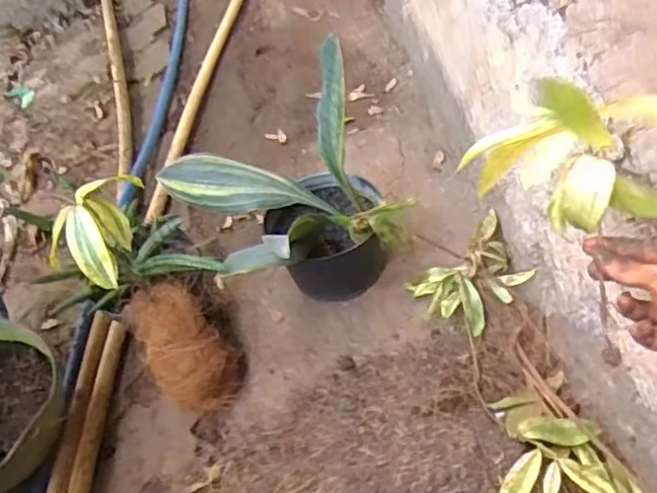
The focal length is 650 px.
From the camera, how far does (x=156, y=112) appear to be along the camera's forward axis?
1176mm

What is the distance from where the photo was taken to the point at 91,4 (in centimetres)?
143.5

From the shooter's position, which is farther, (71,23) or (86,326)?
(71,23)

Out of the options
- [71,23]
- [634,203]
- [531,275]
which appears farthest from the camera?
[71,23]

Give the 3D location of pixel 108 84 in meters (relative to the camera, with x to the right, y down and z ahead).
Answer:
(-0.419, -0.309, 1.239)

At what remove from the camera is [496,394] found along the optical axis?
2.253 feet

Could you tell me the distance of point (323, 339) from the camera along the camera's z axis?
800 mm

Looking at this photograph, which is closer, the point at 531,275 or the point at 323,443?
the point at 323,443

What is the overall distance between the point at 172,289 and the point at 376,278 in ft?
0.83

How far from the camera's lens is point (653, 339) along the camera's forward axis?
0.47 metres

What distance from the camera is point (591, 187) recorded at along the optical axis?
47.2 centimetres

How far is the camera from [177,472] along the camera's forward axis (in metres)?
0.72

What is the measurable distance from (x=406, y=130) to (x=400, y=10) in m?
0.27

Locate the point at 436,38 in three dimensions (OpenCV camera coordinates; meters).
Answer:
(0.170, -0.327, 1.027)

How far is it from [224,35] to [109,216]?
2.392 feet

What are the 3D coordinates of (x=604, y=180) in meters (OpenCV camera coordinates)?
(0.196, -0.047, 0.464)

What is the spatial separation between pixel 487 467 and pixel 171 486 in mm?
343

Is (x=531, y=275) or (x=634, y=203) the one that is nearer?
(x=634, y=203)

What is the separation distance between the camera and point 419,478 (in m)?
0.58

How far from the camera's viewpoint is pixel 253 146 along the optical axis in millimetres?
1075

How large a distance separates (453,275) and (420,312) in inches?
2.53

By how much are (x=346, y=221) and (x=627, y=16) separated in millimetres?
382

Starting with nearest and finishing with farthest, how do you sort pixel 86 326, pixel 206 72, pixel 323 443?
pixel 323 443 < pixel 86 326 < pixel 206 72
